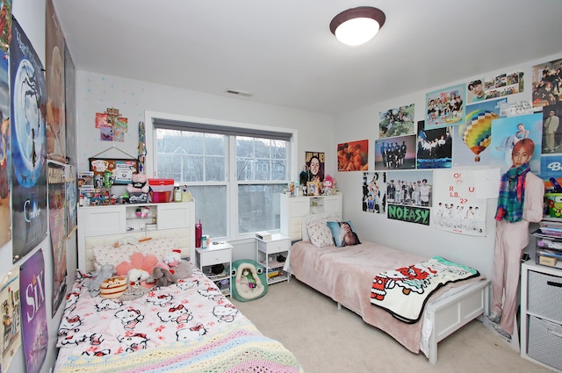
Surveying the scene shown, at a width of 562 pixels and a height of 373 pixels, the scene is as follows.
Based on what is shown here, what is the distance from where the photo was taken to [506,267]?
2395mm

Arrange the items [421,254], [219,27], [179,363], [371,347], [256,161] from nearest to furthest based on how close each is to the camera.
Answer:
[179,363]
[219,27]
[371,347]
[421,254]
[256,161]

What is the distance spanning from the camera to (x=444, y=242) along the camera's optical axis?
9.67 ft

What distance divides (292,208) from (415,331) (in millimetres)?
2036

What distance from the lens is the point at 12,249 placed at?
846 millimetres

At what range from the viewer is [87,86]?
2.57m

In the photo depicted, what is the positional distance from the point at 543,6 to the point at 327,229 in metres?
2.84

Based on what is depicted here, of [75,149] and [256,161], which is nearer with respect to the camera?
[75,149]

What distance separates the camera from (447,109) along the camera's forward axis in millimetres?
2896

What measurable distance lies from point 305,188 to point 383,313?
6.70 feet

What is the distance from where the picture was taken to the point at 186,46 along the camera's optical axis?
2064 millimetres

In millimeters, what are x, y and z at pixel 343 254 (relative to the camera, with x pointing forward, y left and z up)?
(3131, -764, -833)

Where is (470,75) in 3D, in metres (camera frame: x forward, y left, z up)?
(2.64, -1.94, 1.14)

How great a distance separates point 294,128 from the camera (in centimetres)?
394

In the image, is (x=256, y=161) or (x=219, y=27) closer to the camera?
(x=219, y=27)

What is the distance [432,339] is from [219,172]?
9.36 feet

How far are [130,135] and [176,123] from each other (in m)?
0.51

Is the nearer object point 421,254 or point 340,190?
point 421,254

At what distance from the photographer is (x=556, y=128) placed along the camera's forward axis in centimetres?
219

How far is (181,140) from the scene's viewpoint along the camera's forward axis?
3.18m

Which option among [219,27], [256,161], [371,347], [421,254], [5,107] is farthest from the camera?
[256,161]

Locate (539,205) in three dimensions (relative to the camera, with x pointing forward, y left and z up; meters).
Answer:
(2.16, -2.17, -0.16)

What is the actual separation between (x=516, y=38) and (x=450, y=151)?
3.92 ft
